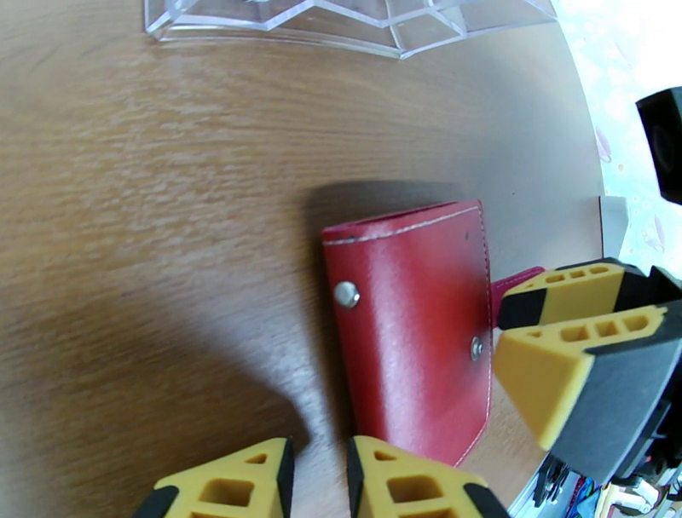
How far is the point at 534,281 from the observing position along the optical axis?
13.2cm

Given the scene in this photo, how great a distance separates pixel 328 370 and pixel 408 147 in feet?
0.255

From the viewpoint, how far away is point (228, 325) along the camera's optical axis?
0.082 metres

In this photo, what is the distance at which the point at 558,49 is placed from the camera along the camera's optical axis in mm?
303

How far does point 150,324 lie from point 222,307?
0.018 metres

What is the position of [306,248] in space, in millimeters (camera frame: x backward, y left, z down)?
(-94, 5, -5)

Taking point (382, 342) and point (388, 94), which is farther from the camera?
point (388, 94)

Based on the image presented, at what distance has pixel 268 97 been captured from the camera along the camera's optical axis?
85mm

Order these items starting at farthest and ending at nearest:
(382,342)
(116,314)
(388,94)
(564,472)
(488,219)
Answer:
(564,472), (488,219), (388,94), (382,342), (116,314)

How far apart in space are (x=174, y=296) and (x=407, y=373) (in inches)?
2.43

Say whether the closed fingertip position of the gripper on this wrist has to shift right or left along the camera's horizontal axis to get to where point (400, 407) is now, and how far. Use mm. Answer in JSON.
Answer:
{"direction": "right", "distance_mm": 18}

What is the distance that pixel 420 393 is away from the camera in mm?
95

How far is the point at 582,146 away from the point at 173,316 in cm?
43.2

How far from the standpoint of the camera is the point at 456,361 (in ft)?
0.350

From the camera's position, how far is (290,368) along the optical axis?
9.2cm

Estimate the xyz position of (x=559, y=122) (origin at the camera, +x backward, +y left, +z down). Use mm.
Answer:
(-248, -210, -131)

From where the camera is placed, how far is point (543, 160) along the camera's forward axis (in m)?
0.205

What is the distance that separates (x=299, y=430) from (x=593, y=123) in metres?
0.626

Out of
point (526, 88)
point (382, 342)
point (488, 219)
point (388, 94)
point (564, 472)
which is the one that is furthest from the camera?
point (564, 472)

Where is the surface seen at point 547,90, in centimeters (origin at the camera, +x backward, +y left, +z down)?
(-23.5, -19.3, -15.5)

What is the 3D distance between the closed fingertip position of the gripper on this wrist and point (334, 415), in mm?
12

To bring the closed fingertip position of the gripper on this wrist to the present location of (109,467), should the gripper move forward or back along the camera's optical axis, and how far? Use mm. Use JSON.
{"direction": "back", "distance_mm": 28}

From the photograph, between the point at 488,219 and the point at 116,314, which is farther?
the point at 488,219

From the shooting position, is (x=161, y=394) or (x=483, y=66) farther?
(x=483, y=66)

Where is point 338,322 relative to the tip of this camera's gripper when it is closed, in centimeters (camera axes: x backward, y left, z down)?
(-0.3, -0.1, -3.4)

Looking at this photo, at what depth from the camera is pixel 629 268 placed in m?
0.112

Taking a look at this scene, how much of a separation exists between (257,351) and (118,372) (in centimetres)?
3.5
